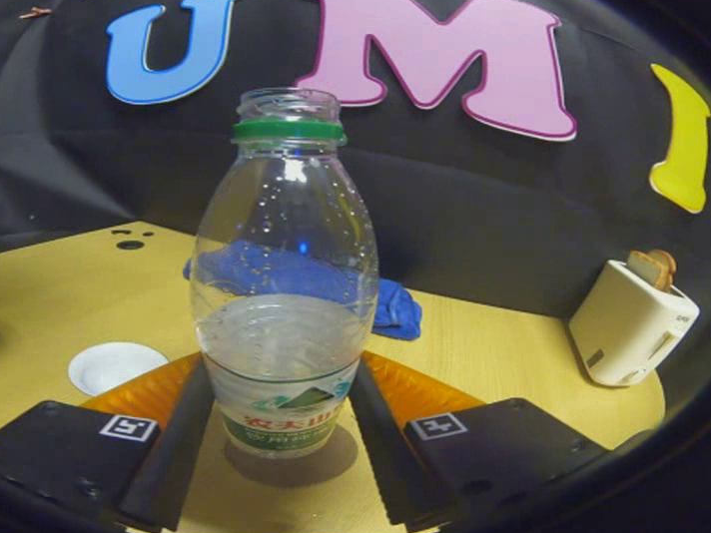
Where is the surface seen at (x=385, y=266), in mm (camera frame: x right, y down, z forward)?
(49, -2, 518)

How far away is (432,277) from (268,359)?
435 mm

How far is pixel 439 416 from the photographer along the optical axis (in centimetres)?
9.0

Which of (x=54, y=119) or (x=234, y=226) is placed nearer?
(x=234, y=226)

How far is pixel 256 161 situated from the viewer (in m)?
0.089

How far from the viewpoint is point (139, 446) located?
5.7 centimetres

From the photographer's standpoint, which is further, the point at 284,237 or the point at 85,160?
the point at 85,160

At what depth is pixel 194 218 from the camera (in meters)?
0.578

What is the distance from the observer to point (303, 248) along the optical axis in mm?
90

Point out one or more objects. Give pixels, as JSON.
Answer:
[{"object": "water bottle", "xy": [284, 254]}]

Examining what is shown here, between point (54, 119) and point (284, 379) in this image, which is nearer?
point (284, 379)

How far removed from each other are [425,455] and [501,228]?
1.420 feet

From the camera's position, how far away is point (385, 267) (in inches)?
20.48

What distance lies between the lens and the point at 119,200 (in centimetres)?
61.3

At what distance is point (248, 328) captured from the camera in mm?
93

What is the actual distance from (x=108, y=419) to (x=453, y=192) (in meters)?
0.457

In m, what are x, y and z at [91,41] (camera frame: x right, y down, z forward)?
(-0.572, -0.638, 0.408)

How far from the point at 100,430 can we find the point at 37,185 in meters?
0.875
